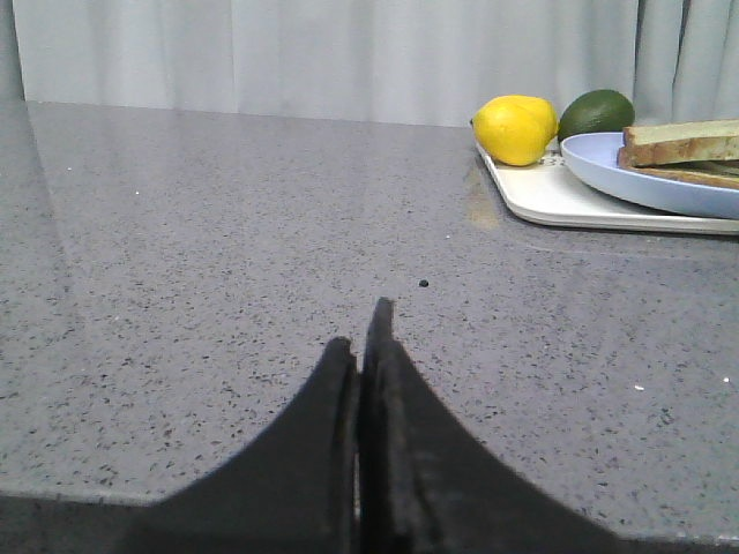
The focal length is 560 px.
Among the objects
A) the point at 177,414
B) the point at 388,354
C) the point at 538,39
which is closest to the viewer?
the point at 388,354

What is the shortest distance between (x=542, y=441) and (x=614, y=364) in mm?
74

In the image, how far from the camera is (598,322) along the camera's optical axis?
30.5 centimetres

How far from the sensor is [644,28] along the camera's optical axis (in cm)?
69.9

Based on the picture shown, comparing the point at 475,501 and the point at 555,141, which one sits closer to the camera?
the point at 475,501

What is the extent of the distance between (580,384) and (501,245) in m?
0.154

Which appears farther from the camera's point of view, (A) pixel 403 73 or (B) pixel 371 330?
(A) pixel 403 73

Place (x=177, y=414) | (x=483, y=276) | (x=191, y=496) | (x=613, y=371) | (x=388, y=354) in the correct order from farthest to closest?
(x=483, y=276)
(x=613, y=371)
(x=177, y=414)
(x=388, y=354)
(x=191, y=496)

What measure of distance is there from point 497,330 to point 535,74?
539 mm

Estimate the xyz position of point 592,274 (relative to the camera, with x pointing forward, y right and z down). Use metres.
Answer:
(0.360, 0.141, 0.014)

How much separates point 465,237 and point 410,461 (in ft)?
1.115

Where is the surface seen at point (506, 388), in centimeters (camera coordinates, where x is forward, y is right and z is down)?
(25.0, 6.0, 6.0)

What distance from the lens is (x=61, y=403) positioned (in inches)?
9.04

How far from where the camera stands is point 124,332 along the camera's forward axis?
0.914ft

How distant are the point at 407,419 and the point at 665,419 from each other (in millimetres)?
196

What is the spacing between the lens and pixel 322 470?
69mm

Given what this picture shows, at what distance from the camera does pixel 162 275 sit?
335mm

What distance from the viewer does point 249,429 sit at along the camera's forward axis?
220mm

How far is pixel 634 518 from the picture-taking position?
189mm

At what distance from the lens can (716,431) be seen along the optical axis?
230 mm

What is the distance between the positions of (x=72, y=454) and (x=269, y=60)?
61.7cm

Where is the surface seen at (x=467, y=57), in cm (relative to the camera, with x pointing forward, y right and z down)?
(73.0, 12.4, -25.0)

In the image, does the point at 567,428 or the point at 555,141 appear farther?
the point at 555,141
